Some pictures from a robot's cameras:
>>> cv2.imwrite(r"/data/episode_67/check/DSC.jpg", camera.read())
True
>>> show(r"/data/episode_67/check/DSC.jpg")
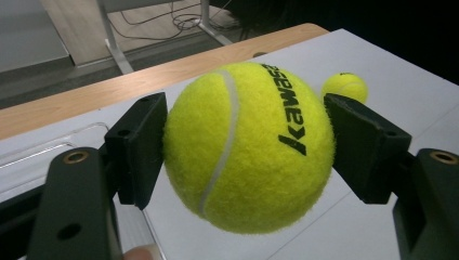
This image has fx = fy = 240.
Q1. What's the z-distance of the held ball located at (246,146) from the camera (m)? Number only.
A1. 0.060

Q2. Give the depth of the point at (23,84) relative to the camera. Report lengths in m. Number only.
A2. 1.414

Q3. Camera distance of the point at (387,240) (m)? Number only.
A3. 0.248

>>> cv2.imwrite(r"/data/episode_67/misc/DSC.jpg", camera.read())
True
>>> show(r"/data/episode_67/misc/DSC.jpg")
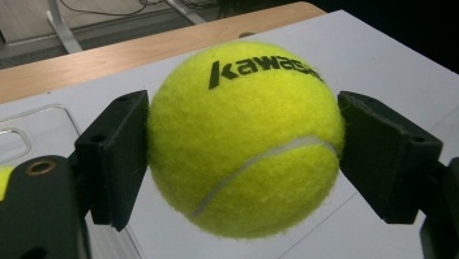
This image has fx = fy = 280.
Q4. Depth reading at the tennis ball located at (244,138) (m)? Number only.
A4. 0.066

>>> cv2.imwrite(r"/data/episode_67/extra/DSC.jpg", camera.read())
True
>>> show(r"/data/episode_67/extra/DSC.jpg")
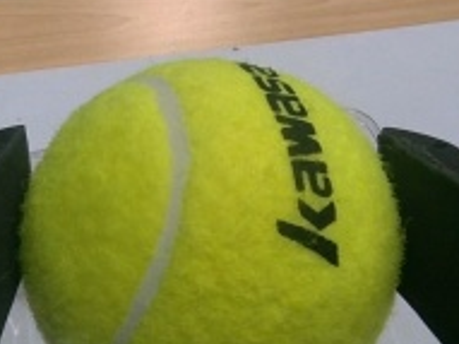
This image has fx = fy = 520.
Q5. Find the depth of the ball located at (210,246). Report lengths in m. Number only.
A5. 0.060

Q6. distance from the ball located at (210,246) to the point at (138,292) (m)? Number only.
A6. 0.010

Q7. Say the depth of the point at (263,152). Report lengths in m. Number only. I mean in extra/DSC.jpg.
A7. 0.064

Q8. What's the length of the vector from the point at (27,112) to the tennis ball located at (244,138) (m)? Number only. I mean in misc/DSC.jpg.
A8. 0.332

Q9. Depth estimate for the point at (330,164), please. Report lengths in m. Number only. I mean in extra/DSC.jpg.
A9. 0.067

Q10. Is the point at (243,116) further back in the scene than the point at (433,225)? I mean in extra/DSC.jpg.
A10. No

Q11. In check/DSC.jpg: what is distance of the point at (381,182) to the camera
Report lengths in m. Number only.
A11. 0.077

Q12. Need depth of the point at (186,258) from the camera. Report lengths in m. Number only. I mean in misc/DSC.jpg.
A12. 0.225

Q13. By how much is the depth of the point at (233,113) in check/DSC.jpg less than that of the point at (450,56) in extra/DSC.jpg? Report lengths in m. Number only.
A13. 0.278

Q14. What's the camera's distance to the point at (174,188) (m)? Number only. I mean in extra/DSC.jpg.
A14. 0.061

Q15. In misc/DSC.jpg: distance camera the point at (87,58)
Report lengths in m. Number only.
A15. 0.425

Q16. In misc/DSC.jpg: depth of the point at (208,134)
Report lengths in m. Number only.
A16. 0.067

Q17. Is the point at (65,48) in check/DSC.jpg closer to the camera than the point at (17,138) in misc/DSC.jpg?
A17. No

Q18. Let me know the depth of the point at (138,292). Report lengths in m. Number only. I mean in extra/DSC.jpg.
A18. 0.061

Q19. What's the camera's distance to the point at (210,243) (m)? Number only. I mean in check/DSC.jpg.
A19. 0.233

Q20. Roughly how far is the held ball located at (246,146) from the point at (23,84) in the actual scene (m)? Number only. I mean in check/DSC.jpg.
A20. 1.869

